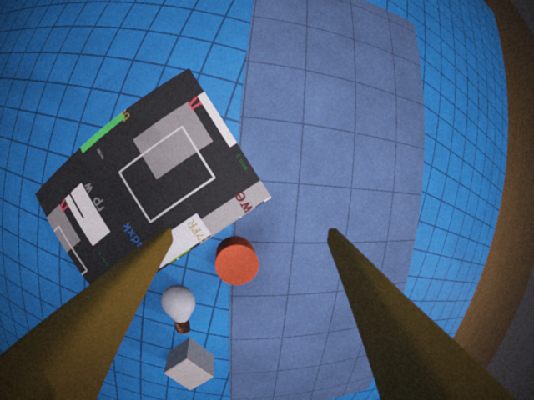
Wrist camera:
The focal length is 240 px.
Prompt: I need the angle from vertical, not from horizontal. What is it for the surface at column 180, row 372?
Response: 90 degrees

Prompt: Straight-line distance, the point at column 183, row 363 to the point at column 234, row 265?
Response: 10.9 cm

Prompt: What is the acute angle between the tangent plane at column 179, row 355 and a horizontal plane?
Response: 90 degrees

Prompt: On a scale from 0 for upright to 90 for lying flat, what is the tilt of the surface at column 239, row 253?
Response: 90 degrees

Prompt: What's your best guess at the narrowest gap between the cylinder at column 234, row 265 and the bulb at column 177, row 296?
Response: 3.2 cm

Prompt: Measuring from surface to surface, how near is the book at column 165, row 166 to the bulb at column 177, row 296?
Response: 1.8 cm

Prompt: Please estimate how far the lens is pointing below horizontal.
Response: 78 degrees

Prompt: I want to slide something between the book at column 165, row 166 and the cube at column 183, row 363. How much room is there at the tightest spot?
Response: 7.7 cm

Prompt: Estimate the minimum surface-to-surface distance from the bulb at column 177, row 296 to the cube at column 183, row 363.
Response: 2.0 cm

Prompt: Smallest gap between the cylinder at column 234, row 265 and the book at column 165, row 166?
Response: 1.3 cm

